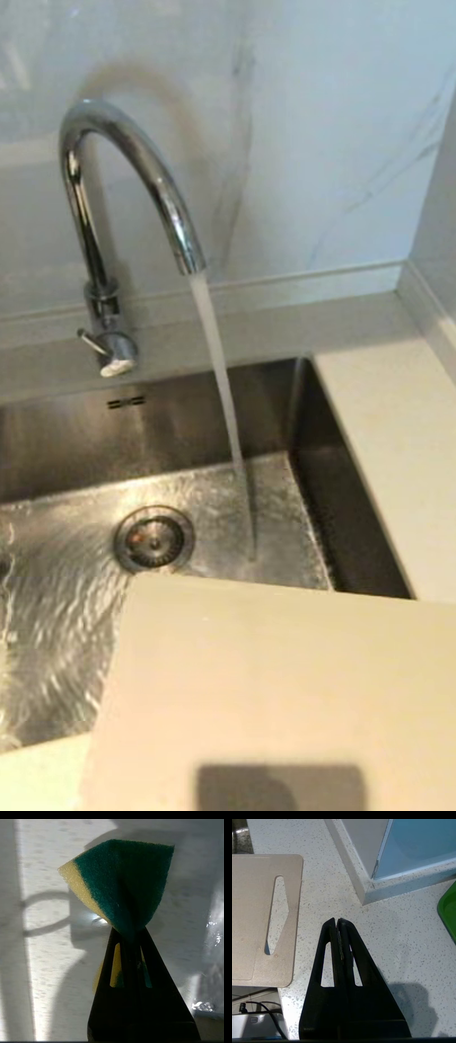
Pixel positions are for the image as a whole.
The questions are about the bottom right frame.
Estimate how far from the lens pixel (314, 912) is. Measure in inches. 15 inches.
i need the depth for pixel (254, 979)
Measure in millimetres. Maybe 316 millimetres.
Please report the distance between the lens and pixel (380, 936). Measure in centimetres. Depth: 36 centimetres.
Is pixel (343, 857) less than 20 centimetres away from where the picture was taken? nope
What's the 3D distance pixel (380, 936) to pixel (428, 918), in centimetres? Around 10 centimetres, point to point.
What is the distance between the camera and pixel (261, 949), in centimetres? It's roughly 33 centimetres from the lens.
